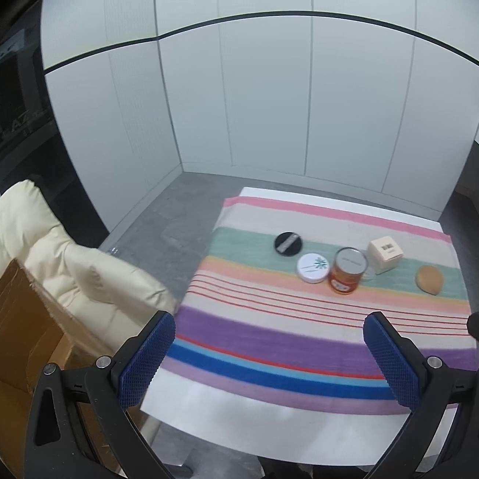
Can you estimate how far the can at (x=349, y=265) is from the box at (x=385, y=253)? No need to be exact. Answer in a sentence.
The can at (x=349, y=265) lies at a distance from the box at (x=385, y=253) of about 9cm.
From where this photo was taken, how far away is the can? No need to be exact. Tell me briefly.
The distance from the camera to the can is 34cm.
What's the minimum gripper opening that fits around the can? No need to be exact. Tell me briefly.
The real width of the can is roughly 5cm.
The box at (x=385, y=253) is how far from the camera? No need to be exact. Tell me briefly.
The scene depth at the box at (x=385, y=253) is 37cm.
